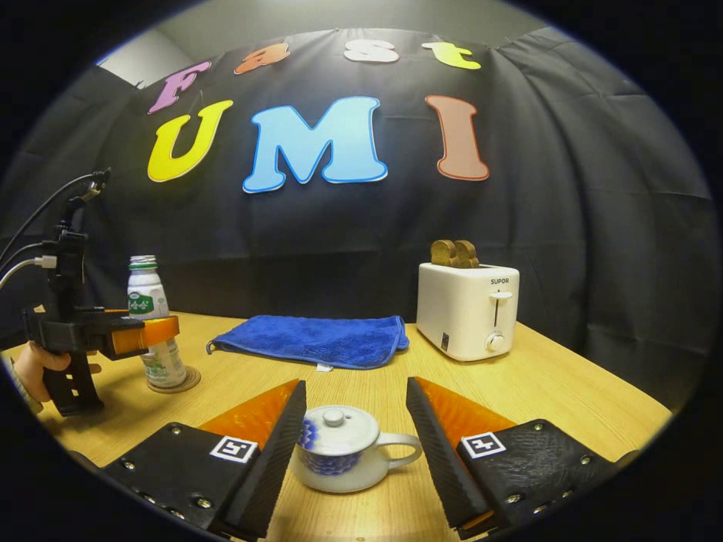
nearest to cam (point x=221, y=348|point x=210, y=149) = Point x=221, y=348.
depth of point x=160, y=260 = 545 mm.
depth reading for point x=492, y=119 = 561 mm.
point x=344, y=207 distance to camera = 565 mm.
estimated depth of point x=535, y=181 = 533 mm.
point x=179, y=184 z distance from camera = 526 mm.
